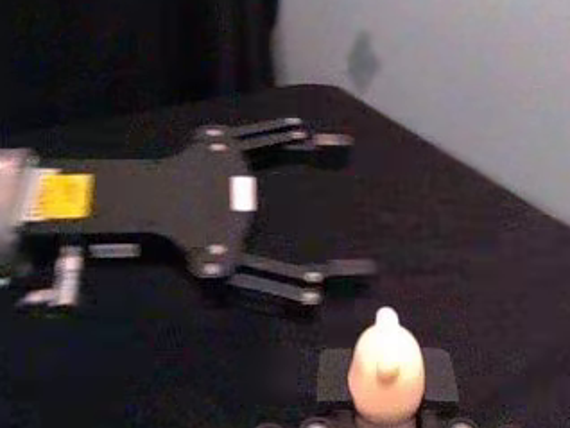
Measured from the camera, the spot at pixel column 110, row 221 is 31 cm away.
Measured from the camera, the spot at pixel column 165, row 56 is 95 cm away.
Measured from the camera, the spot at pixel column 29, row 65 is 89 cm away.
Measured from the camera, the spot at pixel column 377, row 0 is 70 cm away.
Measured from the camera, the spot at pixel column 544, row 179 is 55 cm away.
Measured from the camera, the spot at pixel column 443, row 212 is 55 cm away.
